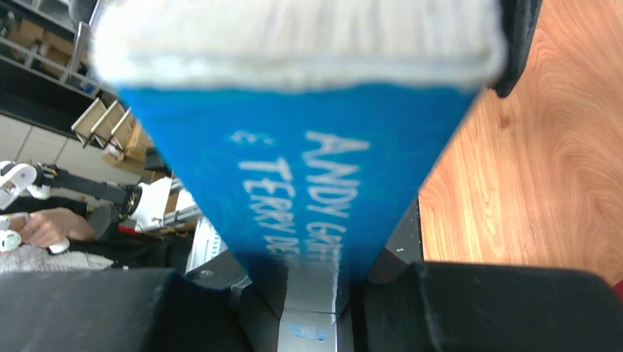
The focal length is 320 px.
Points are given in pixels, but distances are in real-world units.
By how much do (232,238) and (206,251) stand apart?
2.296 feet

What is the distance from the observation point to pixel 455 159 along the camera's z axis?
15.67 inches

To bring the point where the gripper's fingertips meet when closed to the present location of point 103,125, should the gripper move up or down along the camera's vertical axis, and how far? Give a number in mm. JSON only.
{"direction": "up", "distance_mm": 436}

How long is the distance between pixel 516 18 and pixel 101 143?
123.42 inches

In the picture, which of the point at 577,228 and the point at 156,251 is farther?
the point at 156,251

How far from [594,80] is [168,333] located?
1.438 feet

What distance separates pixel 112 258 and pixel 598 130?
1161 mm

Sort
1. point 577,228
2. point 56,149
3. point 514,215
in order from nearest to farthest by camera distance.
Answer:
point 577,228, point 514,215, point 56,149

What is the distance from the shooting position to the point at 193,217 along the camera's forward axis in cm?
77.7

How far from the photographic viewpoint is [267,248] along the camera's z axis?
68mm

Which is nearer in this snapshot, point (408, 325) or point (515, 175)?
point (408, 325)

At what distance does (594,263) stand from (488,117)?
18.8 centimetres

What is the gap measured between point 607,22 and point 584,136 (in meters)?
0.131

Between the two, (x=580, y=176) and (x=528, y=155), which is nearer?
(x=580, y=176)

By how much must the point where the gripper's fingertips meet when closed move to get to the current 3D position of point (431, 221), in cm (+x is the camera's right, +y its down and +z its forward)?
(16.0, 4.1, 24.3)

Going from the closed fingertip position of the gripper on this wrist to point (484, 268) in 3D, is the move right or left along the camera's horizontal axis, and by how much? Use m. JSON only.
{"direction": "right", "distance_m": 0.025}

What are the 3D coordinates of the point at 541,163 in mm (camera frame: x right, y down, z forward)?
(247, -12, 331)

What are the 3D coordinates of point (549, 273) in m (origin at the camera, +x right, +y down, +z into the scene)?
(0.026, 0.011, 0.033)

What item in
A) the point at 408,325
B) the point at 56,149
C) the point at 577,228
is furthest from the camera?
the point at 56,149

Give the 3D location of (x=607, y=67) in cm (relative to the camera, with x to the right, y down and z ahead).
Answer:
(30.5, -10.9, 31.9)

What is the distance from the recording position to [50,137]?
269.4cm

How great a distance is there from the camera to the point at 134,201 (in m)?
0.891

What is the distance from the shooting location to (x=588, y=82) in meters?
0.325

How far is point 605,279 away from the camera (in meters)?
0.269

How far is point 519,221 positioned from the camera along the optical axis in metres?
0.327

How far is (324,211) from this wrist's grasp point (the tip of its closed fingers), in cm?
9.5

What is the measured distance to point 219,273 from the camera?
7.4cm
